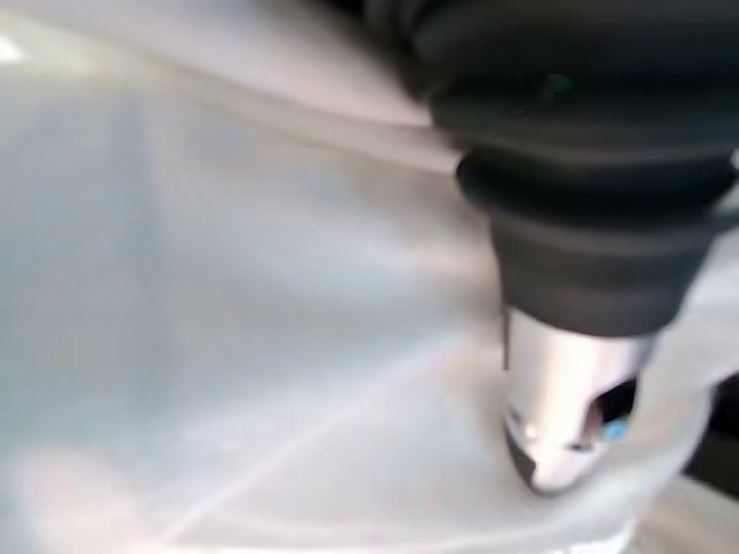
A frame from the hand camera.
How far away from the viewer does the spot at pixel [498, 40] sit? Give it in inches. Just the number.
2.6

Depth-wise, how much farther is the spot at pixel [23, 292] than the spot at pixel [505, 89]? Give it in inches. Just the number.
1.0

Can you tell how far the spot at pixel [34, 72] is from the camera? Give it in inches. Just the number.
3.4

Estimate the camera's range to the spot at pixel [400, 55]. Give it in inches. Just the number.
3.2

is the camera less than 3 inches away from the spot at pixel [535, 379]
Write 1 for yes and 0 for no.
0

